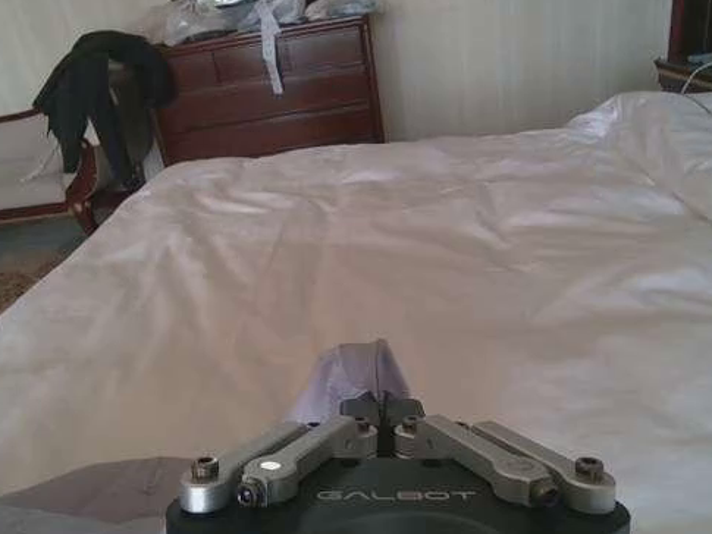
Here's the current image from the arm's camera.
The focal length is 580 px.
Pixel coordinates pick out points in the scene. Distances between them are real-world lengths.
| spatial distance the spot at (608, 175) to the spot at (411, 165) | 40.7 cm |
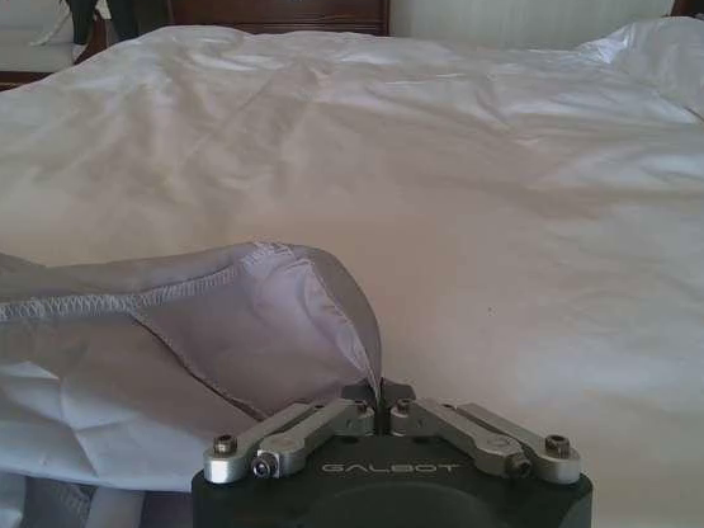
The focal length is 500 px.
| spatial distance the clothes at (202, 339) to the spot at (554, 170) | 39.8 cm |
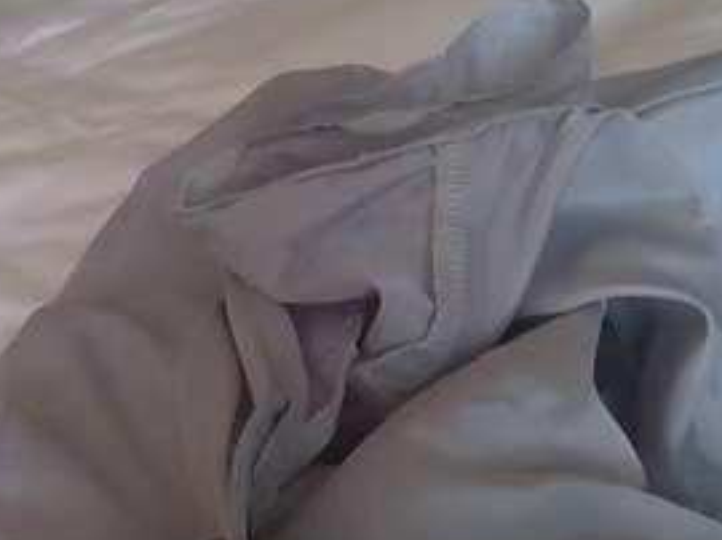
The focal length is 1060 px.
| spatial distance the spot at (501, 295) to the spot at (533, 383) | 3.4 cm |
